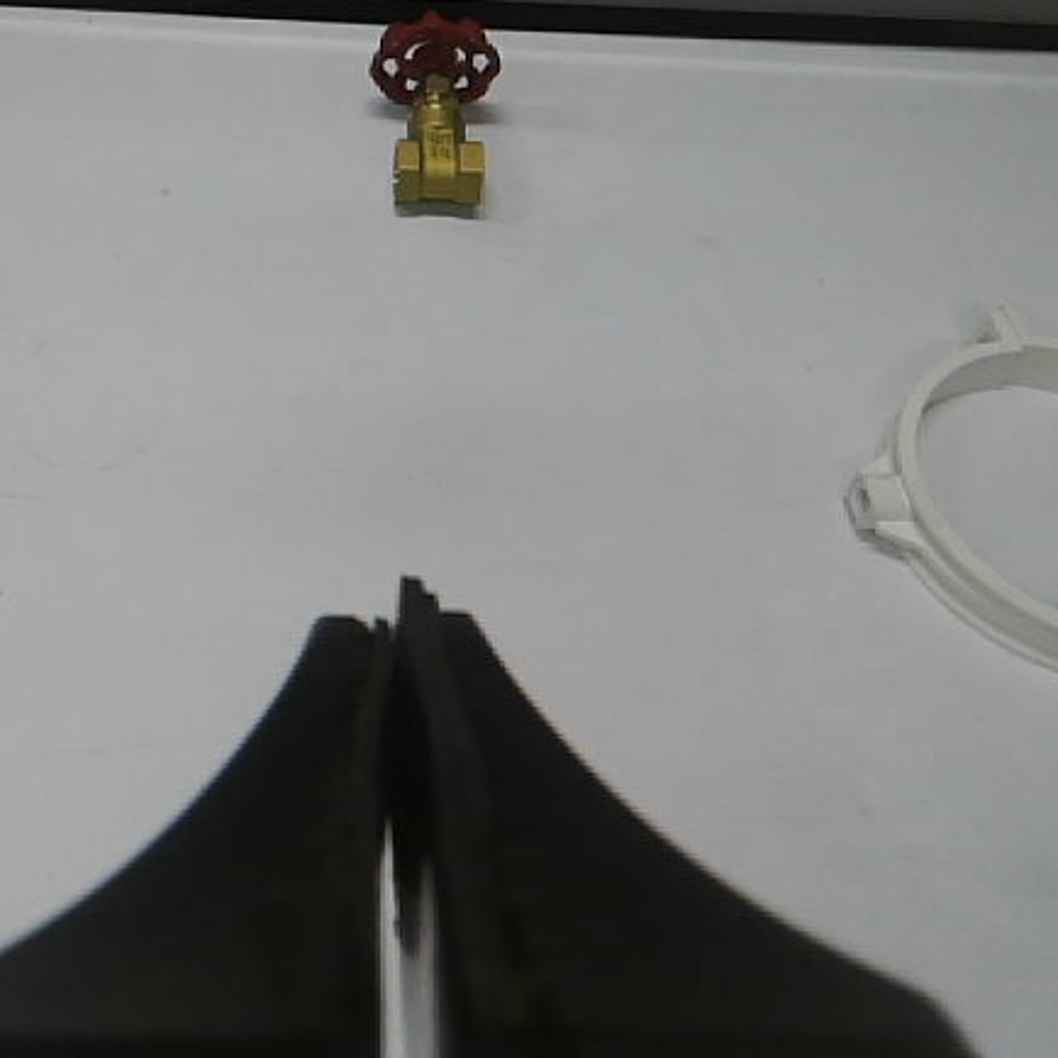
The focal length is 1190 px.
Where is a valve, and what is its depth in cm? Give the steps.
Pixel: (432, 64)
Edge pixels: (435, 10), (435, 201)
Apparent span = 201 - 10 = 191 px
Real span ~ 7.4 cm
Depth = focal length * real span / apparent span = 1190 * 7.4 / 191 = 46.1 cm
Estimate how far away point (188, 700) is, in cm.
34.3
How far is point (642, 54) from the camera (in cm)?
54.9
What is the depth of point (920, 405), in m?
0.405
